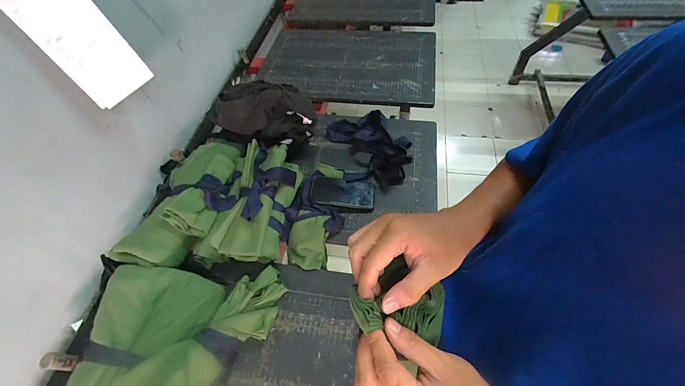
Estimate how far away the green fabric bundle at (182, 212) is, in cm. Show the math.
Opposite edges: (239, 147), (134, 264)
Real size across the view ≈ 34.1 cm
Apparent size = √((239 - 134)² + (264 - 147)²) = 157 px
Focal length ≈ 300 px
Distance = focal length · real size / apparent size = 300 · 34.1 / 157 = 65.2 cm
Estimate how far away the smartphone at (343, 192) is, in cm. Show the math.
Opposite edges: (311, 189), (375, 196)
Real size across the view ≈ 15.2 cm
Apparent size = √((375 - 311)² + (196 - 189)²) = 64 px
Distance = focal length · real size / apparent size = 300 · 15.2 / 64 = 71.2 cm
